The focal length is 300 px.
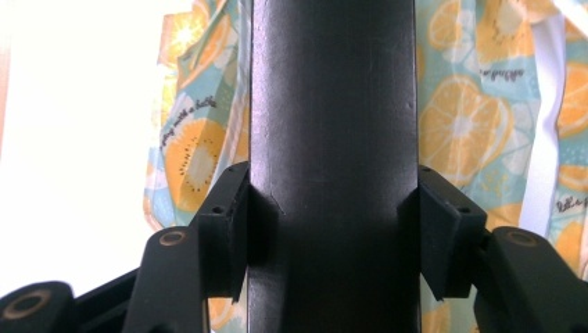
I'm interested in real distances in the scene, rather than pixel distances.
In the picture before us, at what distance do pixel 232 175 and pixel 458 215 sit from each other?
0.063 meters

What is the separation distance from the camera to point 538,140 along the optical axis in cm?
18.4

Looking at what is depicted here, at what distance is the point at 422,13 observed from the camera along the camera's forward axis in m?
0.174

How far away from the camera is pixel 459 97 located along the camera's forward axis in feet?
0.471

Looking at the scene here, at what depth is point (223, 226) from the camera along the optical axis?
7.1 cm

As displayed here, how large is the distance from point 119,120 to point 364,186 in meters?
0.247

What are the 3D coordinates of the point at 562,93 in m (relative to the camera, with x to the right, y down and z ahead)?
(0.163, -0.044, 0.181)

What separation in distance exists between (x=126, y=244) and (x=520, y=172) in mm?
277

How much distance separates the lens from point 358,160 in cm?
8.6

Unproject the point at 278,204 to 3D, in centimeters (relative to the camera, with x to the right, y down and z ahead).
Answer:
(-0.5, 1.1, 8.6)

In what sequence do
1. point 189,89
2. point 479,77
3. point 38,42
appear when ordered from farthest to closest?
1. point 38,42
2. point 189,89
3. point 479,77

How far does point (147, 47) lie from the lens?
255 mm

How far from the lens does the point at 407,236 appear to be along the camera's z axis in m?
0.085

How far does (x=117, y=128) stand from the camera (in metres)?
0.258

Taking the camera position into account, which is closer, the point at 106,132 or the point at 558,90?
the point at 558,90

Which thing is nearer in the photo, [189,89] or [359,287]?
[359,287]

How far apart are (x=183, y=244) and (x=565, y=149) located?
0.722ft
